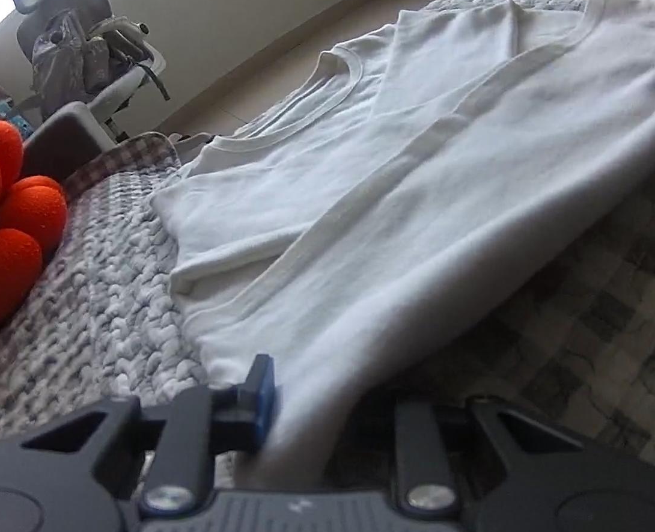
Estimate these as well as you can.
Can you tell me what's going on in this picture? A dark gripper is holding the edge of a white, partly folded garment laid out on a bed with a grey textured and checked cover, with a bright red-orange object and some grey furnishings at the left.
From the viewpoint of this shot, is the point at x=310, y=280 under 0.3 m away? Yep.
What's the distance from my viewpoint to the grey checked bedcover near x=604, y=318? Round it. 0.14 m.
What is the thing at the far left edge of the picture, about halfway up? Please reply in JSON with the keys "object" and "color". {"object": "something made of rounded, puffy lobes", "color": "red-orange"}
Find the distance between the white garment near x=425, y=198 and the grey checked bedcover near x=604, y=318. Round it. 0.09 m.
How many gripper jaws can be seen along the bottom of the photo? There are two gripper jaws.
